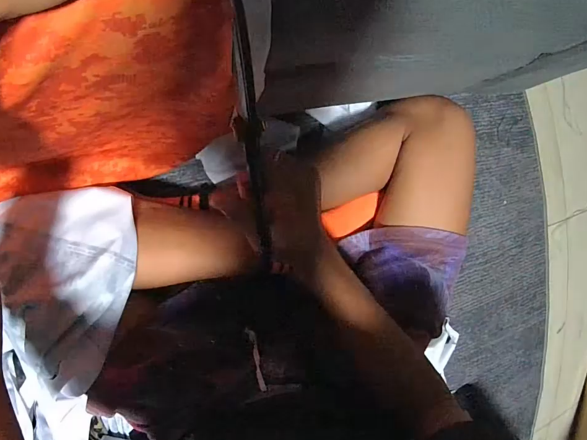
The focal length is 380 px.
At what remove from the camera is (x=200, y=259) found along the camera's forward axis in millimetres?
413

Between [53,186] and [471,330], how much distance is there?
0.666m

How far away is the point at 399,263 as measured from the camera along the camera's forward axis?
43.1 cm

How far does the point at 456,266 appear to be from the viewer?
44.7 cm

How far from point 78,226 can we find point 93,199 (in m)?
0.033

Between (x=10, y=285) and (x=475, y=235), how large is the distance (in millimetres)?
656

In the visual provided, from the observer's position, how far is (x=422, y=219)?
433mm

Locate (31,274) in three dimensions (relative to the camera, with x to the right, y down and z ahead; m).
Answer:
(-0.264, 0.058, 0.317)

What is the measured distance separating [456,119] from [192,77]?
0.359 meters

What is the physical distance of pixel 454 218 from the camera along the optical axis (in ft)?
1.439

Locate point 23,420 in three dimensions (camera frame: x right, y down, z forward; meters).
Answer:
(-0.376, 0.300, 0.390)

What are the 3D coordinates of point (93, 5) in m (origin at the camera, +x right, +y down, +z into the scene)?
(-0.076, -0.086, 0.118)

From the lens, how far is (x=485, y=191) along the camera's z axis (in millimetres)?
588

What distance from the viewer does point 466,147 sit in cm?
44.1

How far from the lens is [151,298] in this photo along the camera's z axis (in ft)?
1.323

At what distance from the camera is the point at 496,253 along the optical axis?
23.55 inches
